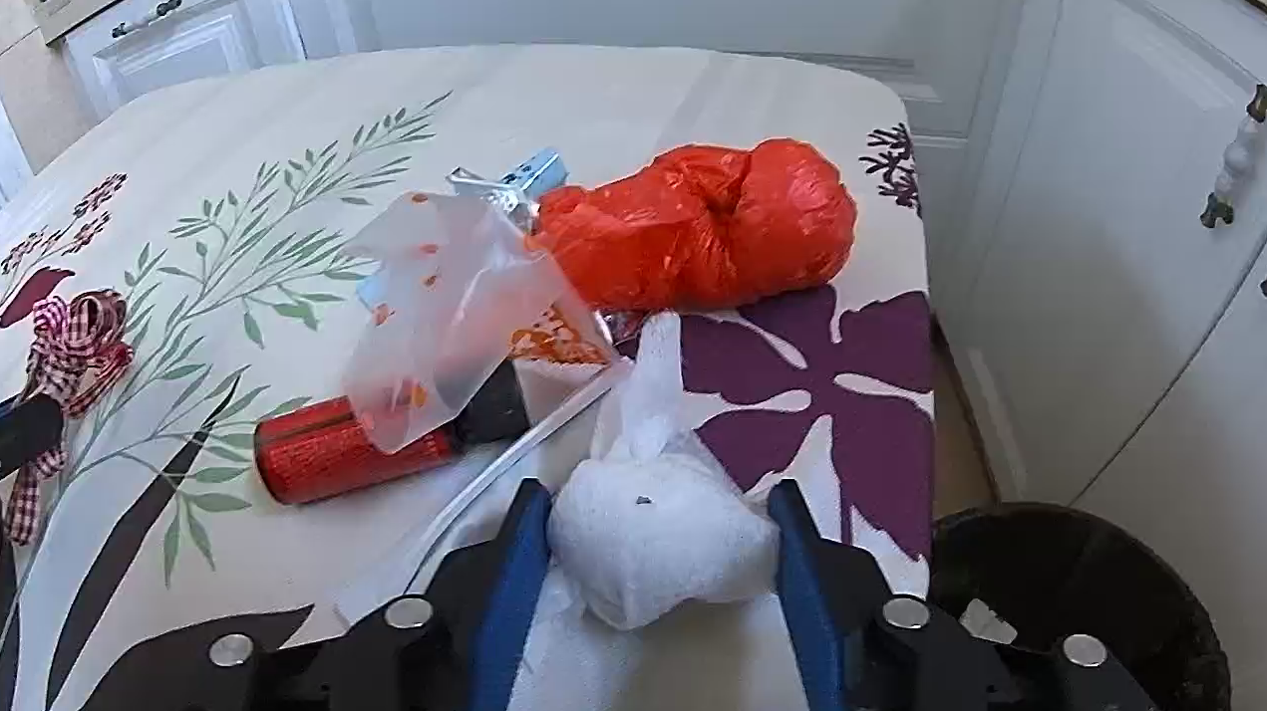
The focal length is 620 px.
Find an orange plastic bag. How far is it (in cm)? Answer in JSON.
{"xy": [711, 225], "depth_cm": 16.1}
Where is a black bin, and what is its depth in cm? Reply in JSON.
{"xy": [1060, 572], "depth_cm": 31.4}
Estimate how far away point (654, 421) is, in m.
0.12
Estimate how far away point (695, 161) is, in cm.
16.5
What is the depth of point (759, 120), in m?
0.27
